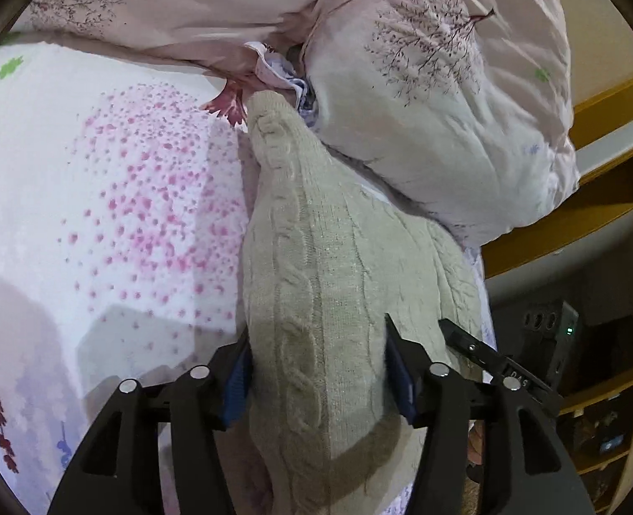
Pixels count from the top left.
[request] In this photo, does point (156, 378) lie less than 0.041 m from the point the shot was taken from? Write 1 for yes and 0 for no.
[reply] 0
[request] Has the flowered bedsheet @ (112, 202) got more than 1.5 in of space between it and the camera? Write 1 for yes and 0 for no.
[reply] 1
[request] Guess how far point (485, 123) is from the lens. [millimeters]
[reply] 190
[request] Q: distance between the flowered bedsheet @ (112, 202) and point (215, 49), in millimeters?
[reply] 140
